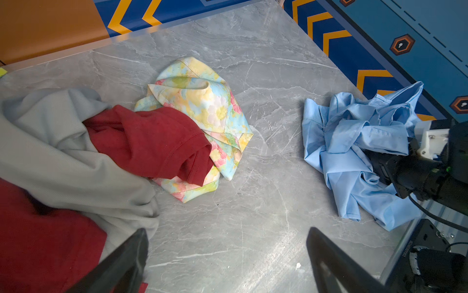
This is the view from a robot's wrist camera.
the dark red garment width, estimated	8 cm
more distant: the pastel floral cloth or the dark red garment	the pastel floral cloth
